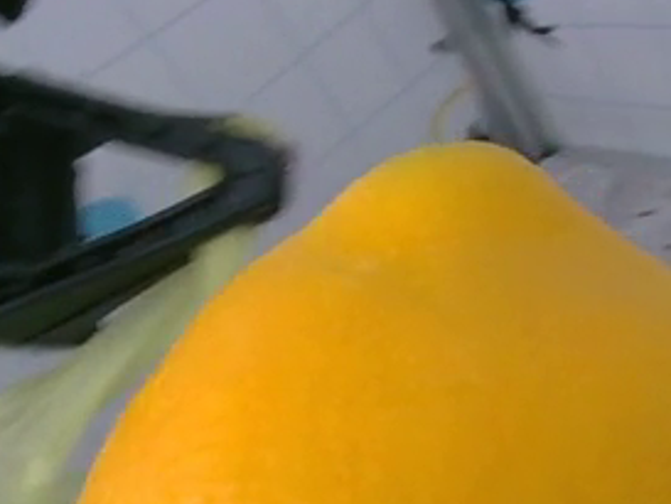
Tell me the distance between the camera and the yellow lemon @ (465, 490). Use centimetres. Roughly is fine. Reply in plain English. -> Somewhere near 6 cm.
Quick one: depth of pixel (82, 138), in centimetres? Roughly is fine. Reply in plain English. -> Looks like 24 cm.
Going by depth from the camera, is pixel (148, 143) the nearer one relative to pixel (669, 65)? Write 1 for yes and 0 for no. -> 1
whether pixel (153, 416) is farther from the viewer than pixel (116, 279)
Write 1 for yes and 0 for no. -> 0
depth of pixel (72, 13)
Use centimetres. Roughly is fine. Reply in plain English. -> I'd estimate 70 cm.
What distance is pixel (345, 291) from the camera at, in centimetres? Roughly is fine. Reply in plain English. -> Roughly 7 cm from the viewpoint.
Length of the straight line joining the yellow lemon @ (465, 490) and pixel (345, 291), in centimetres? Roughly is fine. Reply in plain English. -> approx 2 cm
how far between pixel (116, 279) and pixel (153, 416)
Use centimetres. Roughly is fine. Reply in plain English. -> Close to 17 cm.
